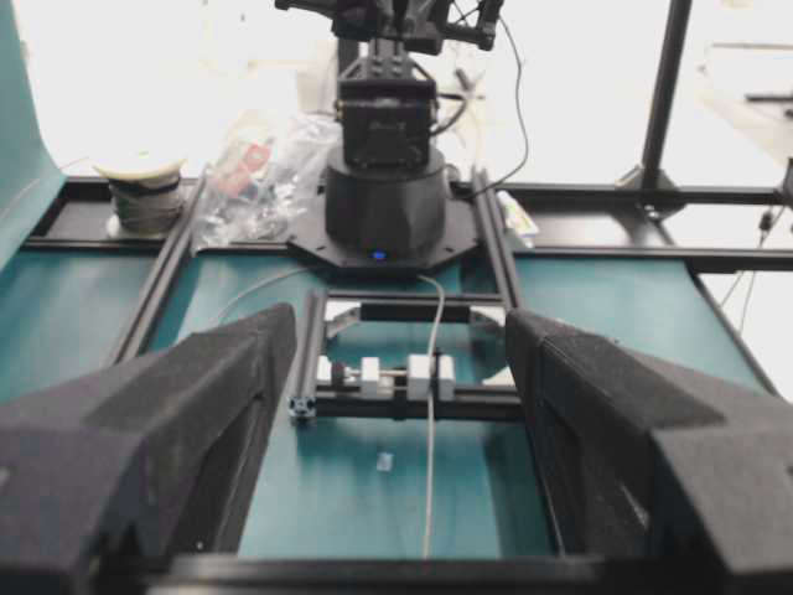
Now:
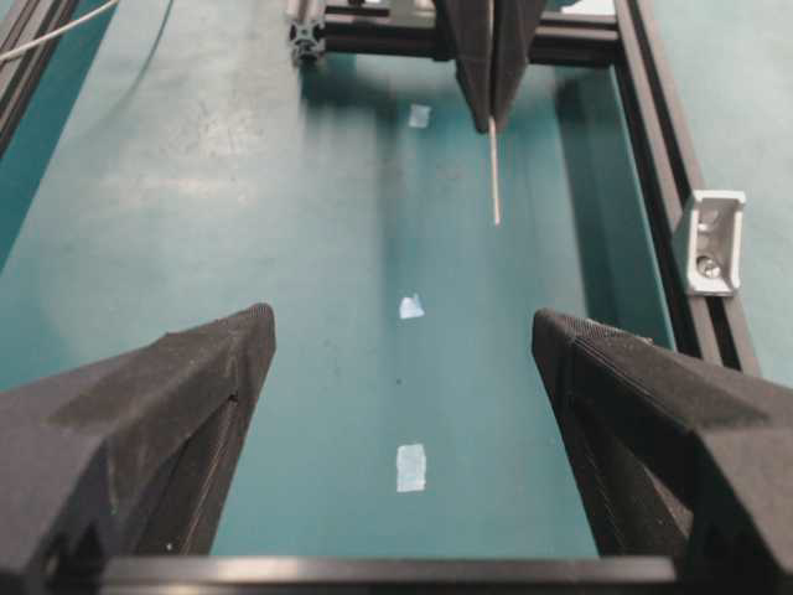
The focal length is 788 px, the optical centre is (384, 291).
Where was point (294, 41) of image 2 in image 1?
[293, 410]
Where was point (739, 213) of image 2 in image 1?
hidden
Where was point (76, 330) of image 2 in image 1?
out of view
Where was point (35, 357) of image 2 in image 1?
out of view
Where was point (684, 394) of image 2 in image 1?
on the gripper
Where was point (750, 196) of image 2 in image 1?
hidden
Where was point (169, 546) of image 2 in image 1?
on the gripper
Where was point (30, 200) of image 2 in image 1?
hidden
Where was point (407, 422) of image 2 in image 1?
out of view
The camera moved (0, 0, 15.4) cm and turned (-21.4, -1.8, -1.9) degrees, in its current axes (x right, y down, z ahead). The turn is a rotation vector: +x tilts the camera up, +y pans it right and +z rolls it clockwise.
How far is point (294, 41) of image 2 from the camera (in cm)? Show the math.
In image 1: (293, 410)
Lens distortion: small
Without the rotation = (293, 410) rotated by (21.4, 1.8, 1.9) degrees = (318, 109)
Disparity in y = 109 − 41 = 68 px
Pixels from centre = 109 − 291 = -182 px
Depth = (focal length × move down − pixels from centre × move ahead) / disparity = (788 × 0 − (-182) × 15.4) / 68 = (0 − (-2802.8)) / 68 = 2802.8 / 68 = 41.2 cm
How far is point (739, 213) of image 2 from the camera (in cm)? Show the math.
In image 1: hidden, so can't triangulate
Depth ≈ 28.7 cm
